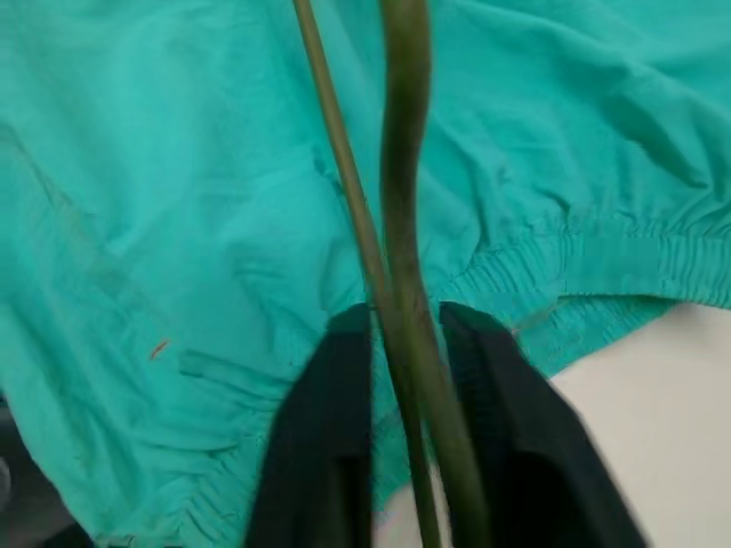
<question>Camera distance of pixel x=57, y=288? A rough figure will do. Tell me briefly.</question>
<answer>12 cm, roughly.</answer>
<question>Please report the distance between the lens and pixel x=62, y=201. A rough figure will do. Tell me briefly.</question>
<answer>That's 12 cm.</answer>
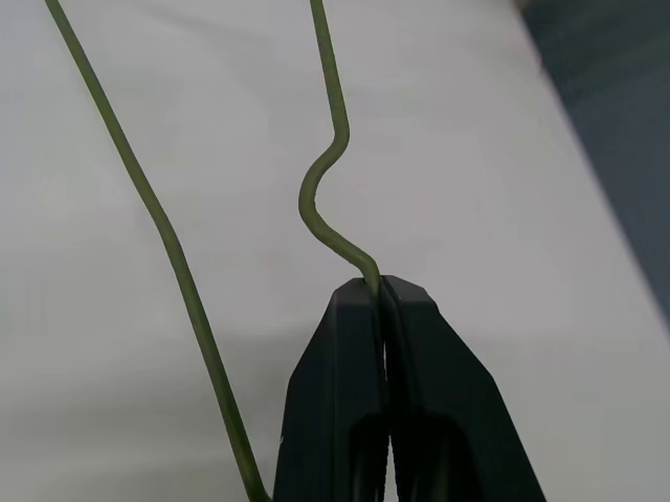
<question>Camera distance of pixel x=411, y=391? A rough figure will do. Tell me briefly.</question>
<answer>6 cm, roughly.</answer>
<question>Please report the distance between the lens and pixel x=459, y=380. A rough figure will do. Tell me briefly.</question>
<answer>That's 6 cm.</answer>
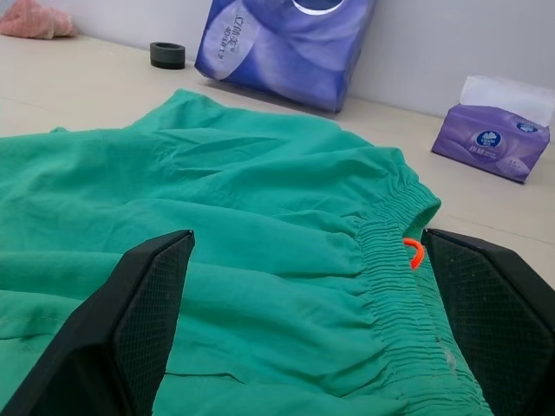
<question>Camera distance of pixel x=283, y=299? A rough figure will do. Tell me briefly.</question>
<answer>17 cm, roughly.</answer>
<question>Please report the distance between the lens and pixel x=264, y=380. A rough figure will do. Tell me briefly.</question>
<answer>That's 15 cm.</answer>
